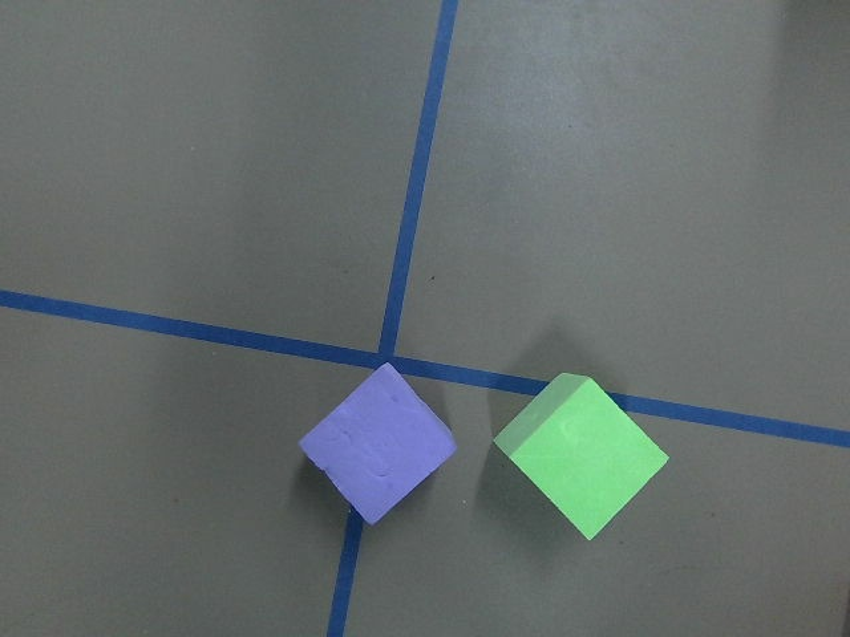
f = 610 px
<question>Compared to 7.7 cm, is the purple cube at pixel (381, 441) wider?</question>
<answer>Nope</answer>
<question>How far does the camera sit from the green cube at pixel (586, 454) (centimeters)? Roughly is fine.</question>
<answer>Maybe 32 cm.</answer>
